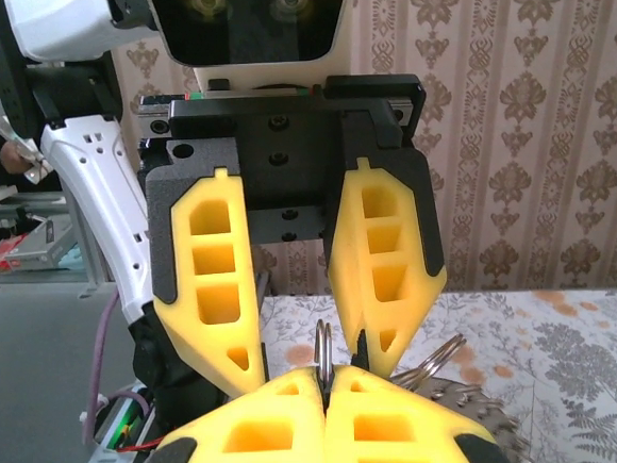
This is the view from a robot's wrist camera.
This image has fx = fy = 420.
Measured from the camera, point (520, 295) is 64.0 centimetres away.
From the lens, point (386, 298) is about 12.3 centimetres away.
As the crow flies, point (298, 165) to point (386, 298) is 5.7 centimetres.
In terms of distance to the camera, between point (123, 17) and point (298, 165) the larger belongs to point (123, 17).
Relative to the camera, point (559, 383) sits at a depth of 46.8 centimetres.
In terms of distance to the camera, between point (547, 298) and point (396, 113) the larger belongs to point (547, 298).
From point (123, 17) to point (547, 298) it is 65.2 centimetres.
